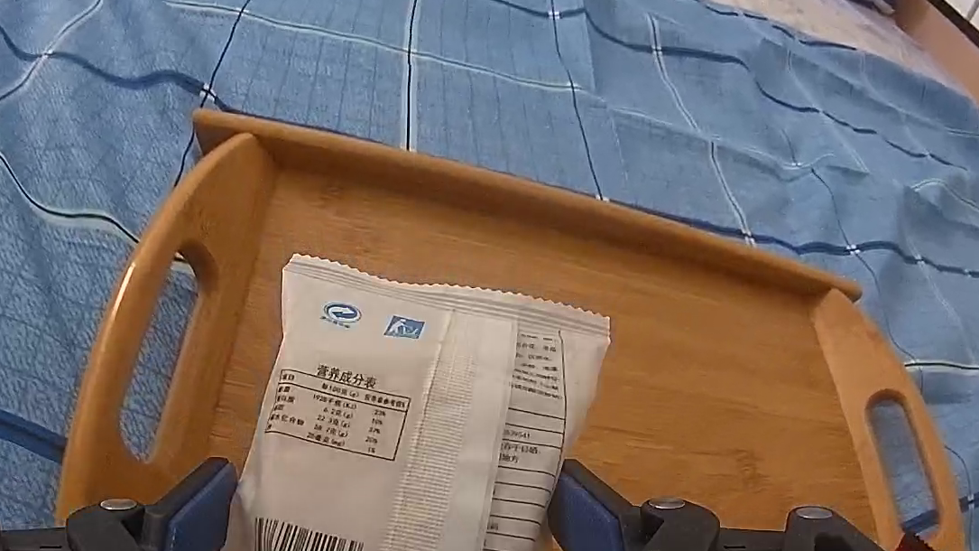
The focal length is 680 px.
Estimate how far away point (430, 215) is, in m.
0.297
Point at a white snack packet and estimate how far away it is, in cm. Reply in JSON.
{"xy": [427, 424], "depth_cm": 14.2}
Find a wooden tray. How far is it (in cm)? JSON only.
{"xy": [688, 370], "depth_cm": 27.8}
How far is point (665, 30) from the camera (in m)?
0.511
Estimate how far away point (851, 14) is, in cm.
94.4
